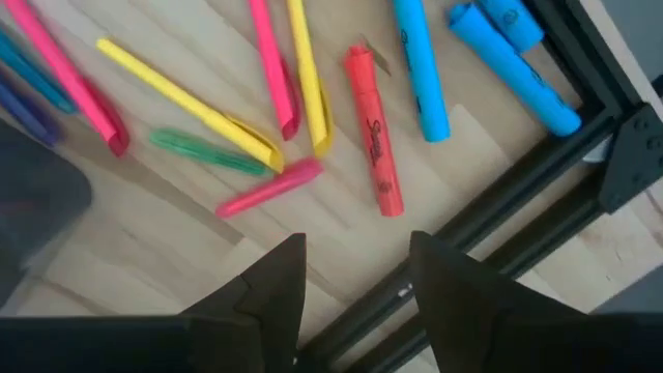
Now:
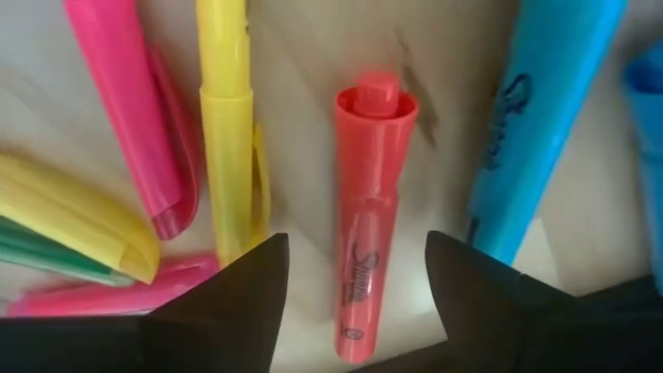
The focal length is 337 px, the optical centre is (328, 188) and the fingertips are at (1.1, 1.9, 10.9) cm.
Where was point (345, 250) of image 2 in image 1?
[364, 126]
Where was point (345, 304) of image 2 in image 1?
[374, 163]
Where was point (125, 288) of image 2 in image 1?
[269, 185]
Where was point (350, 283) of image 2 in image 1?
[372, 145]
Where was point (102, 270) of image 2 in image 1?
[260, 170]
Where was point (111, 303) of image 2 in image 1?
[264, 194]
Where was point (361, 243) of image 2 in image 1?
[369, 117]
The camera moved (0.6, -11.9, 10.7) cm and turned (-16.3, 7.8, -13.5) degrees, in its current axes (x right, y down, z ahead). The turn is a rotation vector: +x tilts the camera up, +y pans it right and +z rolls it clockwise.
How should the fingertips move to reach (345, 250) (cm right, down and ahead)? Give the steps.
In image 1: (364, 126)
Lens distortion: small
Without the rotation = (364, 126) rotated by (16.3, -7.8, 13.5) degrees = (346, 26)
Disparity in y = 26 − 250 = -224 px
Pixels from centre = 26 − 188 = -162 px
Depth = (focal length × move down − pixels from centre × move ahead) ÷ disparity = (337 × (-11.9) − (-162) × 10.7) ÷ (-224) = (-4010.3 − (-1733.4)) ÷ (-224) = -2276.9 ÷ (-224) = 10.2 cm
Right of the camera = (x − centre x) × depth ÷ focal length = (345 − 328) × 10.2 ÷ 337 = 0.5 cm
Down from the camera = (y − centre y) × depth ÷ focal length = (250 − 188) × 10.2 ÷ 337 = 1.9 cm
Offset = (right, down, depth) − fingertips = (0.5, 1.9, 10.2) − (1.1, 1.9, 10.9) = (-0.6, 0.0, -0.7) cm
Would the fingertips close on that exact spot? yes
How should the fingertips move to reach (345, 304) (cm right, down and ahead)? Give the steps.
In image 1: (374, 163)
Lens distortion: small
Without the rotation = (374, 163) rotated by (16.3, -7.8, 13.5) degrees = (346, 70)
Disparity in y = 70 − 304 = -234 px
Pixels from centre = 70 − 188 = -118 px
Depth = (focal length × move down − pixels from centre × move ahead) ÷ disparity = (337 × (-11.9) − (-118) × 10.7) ÷ (-234) = (-4010.3 − (-1262.6)) ÷ (-234) = -2747.7 ÷ (-234) = 11.7 cm
Right of the camera = (x − centre x) × depth ÷ focal length = (345 − 328) × 11.7 ÷ 337 = 0.6 cm
Down from the camera = (y − centre y) × depth ÷ focal length = (304 − 188) × 11.7 ÷ 337 = 4.0 cm
Offset = (right, down, depth) − fingertips = (0.6, 4.0, 11.7) − (1.1, 1.9, 10.9) = (-0.5, 2.1, 0.8) cm
Would the fingertips close on that exact spot? no
